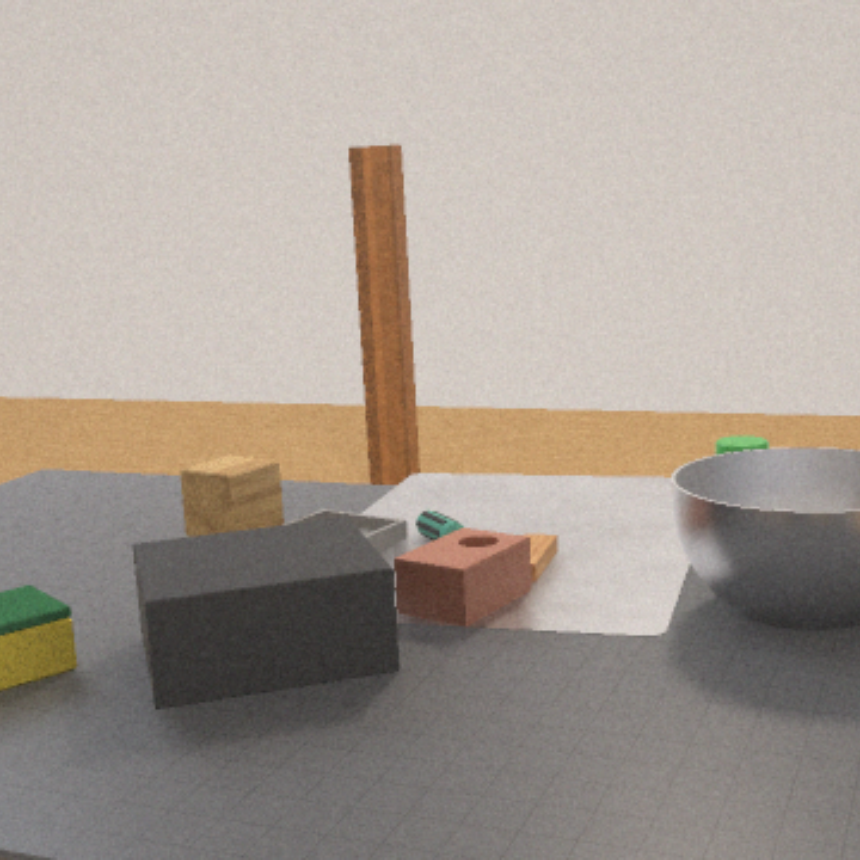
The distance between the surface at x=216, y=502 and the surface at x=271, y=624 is 287 mm.
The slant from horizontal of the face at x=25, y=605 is 1 deg.
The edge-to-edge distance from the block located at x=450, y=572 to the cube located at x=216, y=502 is 189 mm.
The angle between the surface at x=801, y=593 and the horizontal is 61 deg.
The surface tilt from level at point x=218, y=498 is 90 deg.
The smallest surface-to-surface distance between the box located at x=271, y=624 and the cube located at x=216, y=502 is 167 mm.
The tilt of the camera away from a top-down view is 79 deg.
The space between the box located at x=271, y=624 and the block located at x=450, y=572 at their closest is 20 mm.
